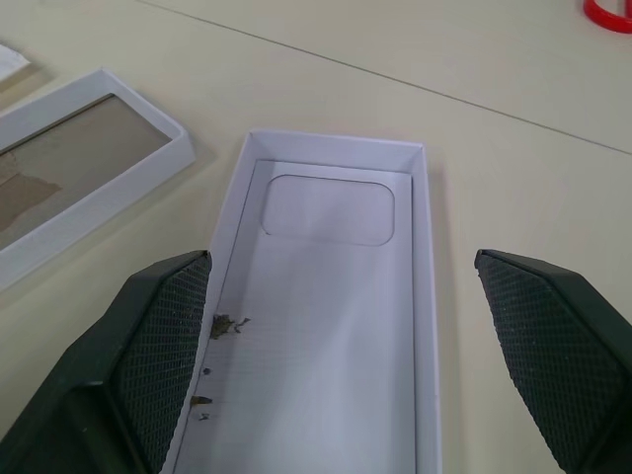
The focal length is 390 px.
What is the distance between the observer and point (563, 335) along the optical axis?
6.8cm

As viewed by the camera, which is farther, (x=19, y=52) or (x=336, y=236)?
(x=19, y=52)

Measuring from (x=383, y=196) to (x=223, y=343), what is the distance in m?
0.119

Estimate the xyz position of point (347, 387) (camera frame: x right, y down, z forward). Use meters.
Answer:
(0.016, 0.065, 0.167)

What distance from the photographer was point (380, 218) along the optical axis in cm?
21.6

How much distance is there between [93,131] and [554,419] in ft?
0.958

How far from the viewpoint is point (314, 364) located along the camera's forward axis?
17.3 centimetres

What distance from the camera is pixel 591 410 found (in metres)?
0.061

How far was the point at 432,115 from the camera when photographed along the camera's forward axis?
0.264 metres

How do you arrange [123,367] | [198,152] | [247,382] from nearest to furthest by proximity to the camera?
[123,367] → [247,382] → [198,152]

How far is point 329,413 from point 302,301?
0.171ft

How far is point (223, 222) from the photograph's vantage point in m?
0.202

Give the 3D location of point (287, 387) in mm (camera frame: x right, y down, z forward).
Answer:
(-10, 65, 168)

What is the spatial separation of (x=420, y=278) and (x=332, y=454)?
8.6 centimetres

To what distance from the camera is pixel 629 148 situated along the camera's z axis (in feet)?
0.789

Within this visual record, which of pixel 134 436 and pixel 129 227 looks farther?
pixel 129 227

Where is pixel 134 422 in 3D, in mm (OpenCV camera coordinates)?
(-28, 29, 60)

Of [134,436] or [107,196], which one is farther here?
[107,196]

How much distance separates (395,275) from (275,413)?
85mm

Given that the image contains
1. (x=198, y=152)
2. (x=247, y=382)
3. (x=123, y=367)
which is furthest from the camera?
(x=198, y=152)

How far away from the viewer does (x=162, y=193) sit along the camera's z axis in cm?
23.2

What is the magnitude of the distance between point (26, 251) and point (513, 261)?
0.215 meters

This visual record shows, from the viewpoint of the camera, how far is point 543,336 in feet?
0.241
